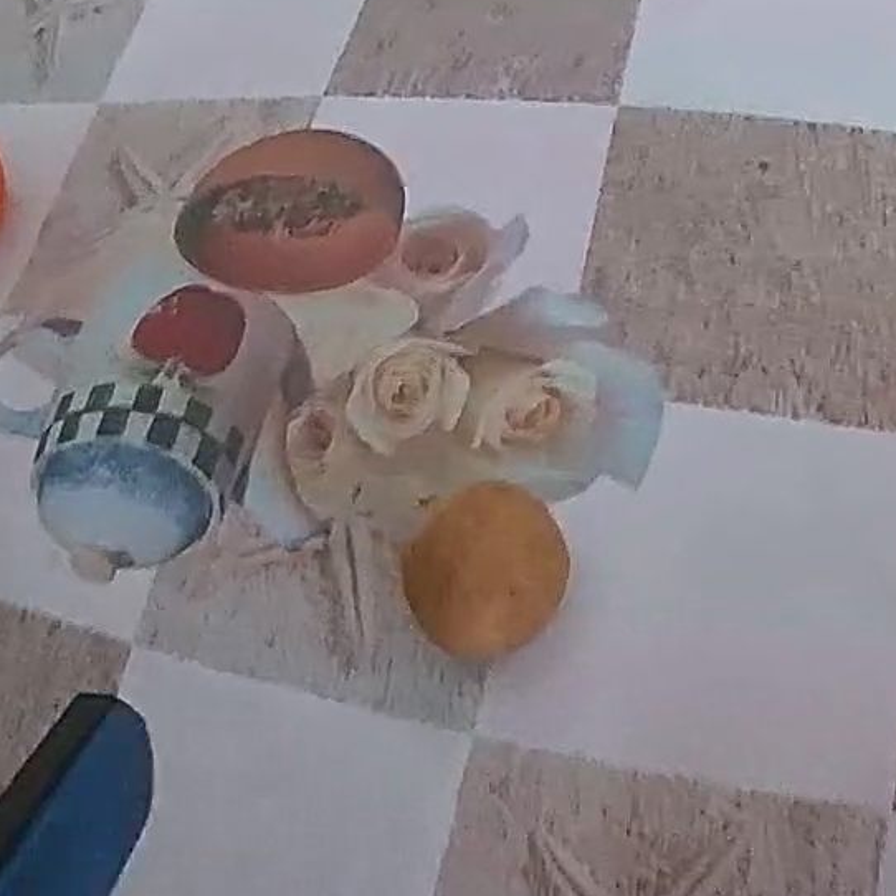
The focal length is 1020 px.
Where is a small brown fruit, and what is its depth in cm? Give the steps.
Location: (486, 571)
Edges: (408, 610), (563, 533)
Size in pixels = sqrt((563 - 408)^2 + (610 - 533)^2) = 173 px
Real size ≈ 2.6 cm
Depth = focal length * real size / size in pixels = 1020 * 2.6 / 173 = 15.3 cm
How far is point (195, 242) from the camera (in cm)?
20.8
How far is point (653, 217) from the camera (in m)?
0.19
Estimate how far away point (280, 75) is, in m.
0.22
